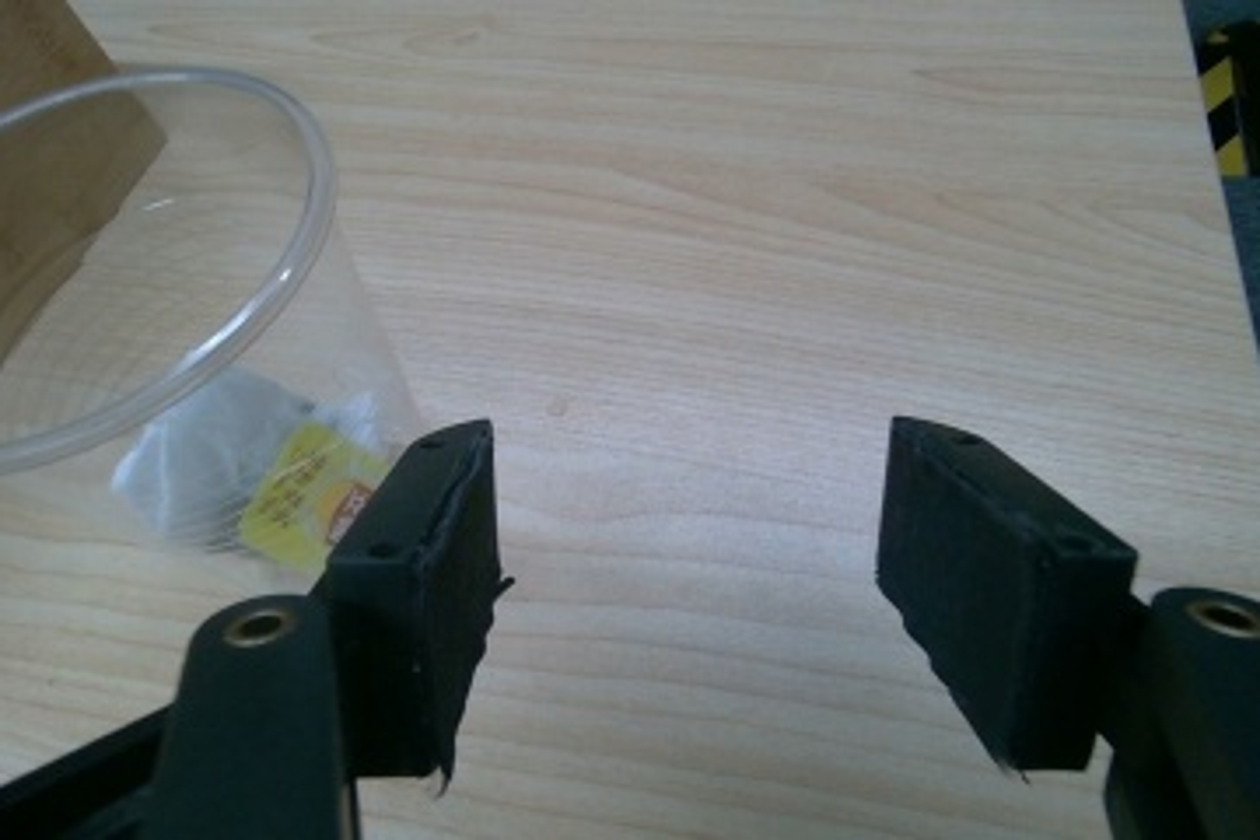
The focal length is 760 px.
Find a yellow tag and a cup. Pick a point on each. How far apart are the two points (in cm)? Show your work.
Yellow tag: at (320, 481), depth ≈ 15.6 cm
Cup: at (138, 358), depth ≈ 21.3 cm
Offset in the image plane ≈ 8.0 cm
Depth offset = 21.3 − 15.6 = 5.7 cm
Distance = √(offset in the image plane² + depth offset²) = √(8.0² + 5.7²) = 9.8 cm
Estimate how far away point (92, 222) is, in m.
0.24
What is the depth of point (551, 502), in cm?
17.7
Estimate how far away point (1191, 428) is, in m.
0.17
